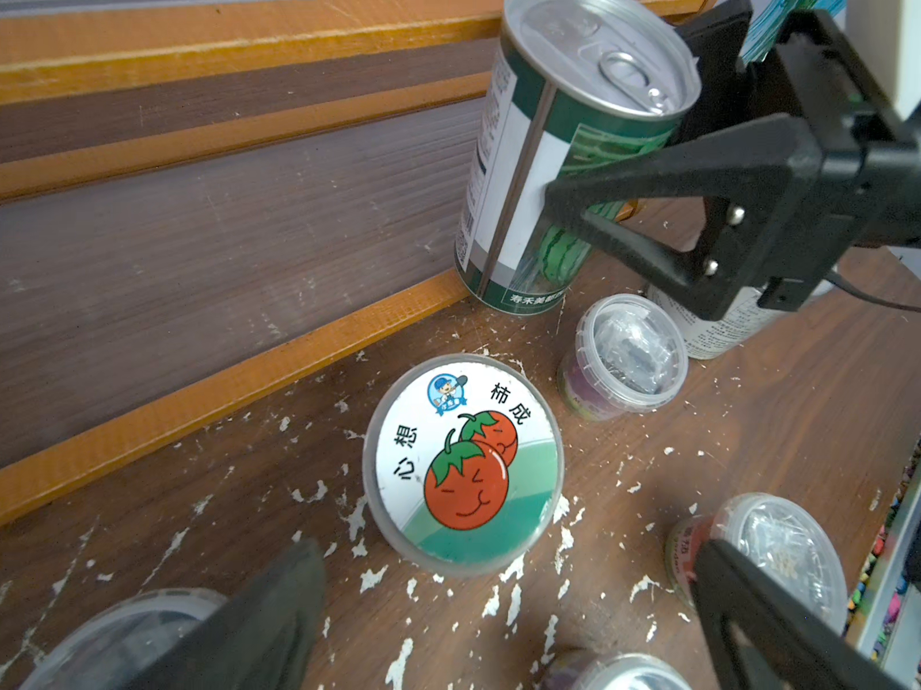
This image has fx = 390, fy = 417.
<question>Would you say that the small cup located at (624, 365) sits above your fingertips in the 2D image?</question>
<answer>yes</answer>
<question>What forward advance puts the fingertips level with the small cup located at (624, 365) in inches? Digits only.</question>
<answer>5.4</answer>
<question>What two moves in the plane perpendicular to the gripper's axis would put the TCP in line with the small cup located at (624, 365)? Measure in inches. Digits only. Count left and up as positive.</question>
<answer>[-2.8, -1.1]</answer>
